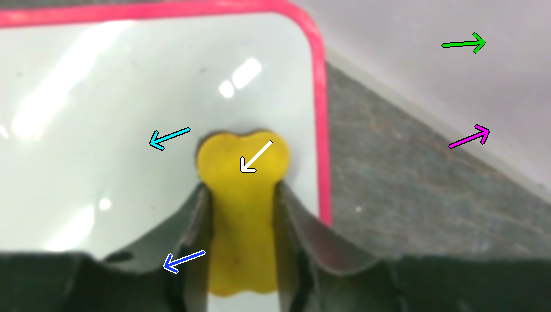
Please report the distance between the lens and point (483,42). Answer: 31.1 cm, roughly.
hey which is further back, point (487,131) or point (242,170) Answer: Point (487,131) is more distant.
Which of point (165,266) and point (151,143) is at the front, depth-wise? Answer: Point (165,266) is closer to the camera.
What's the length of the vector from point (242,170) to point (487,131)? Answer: Roughly 33.6 cm.
